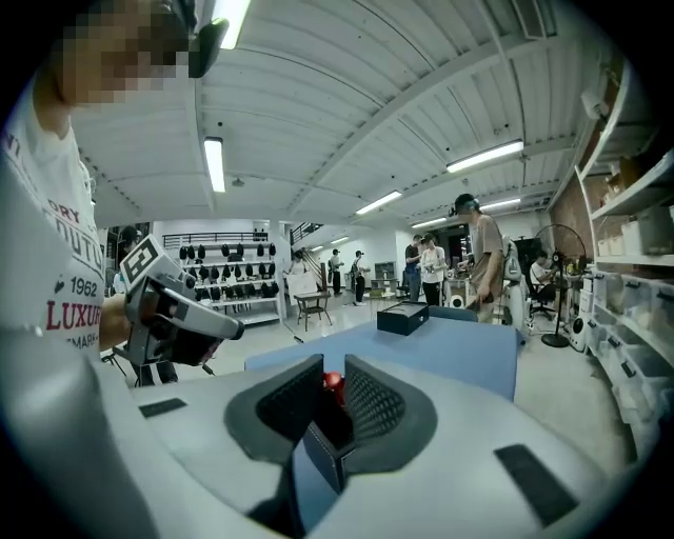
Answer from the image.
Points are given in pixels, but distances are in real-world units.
**Kindly provide the distance between point (x=273, y=131) and point (x=377, y=195). Tell me briefly.**
The Euclidean distance from point (x=273, y=131) to point (x=377, y=195) measures 2.66 m.

**Point (x=273, y=131) and point (x=241, y=284): which one is nearer to the camera? Answer in a sentence.**
The nearer to the camera, of point (x=273, y=131) and point (x=241, y=284), is point (x=273, y=131).

**How much distance lies between point (x=459, y=346) and point (x=269, y=199), point to point? Tell me briefly.**
As the crow flies, point (x=459, y=346) to point (x=269, y=199) is 3.86 m.

**Which is closer: point (x=377, y=195), point (x=459, y=346)? Answer in a sentence.**
Weighing point (x=377, y=195) against point (x=459, y=346) for camera distance, the nearer is point (x=459, y=346).

**Taking depth into account, what's the distance between point (x=190, y=263) and point (x=241, y=284)? Tell me briefly.**
distance from point (x=190, y=263) to point (x=241, y=284) is roughly 1.10 m

**what depth is point (x=190, y=263) at
Tell me briefly.**
The photo places point (x=190, y=263) at a depth of 2.36 m.

**delta depth point (x=269, y=199) vs point (x=334, y=338)? Tell me briefly.**
The range offset of point (x=269, y=199) beyond point (x=334, y=338) is 2.59 m.

